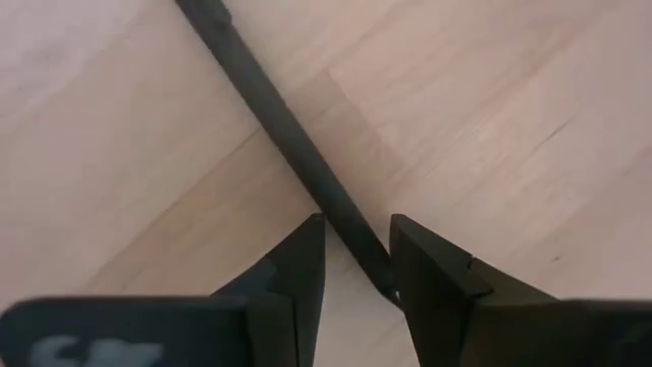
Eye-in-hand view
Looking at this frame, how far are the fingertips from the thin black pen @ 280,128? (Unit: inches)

Roughly 1.7 in

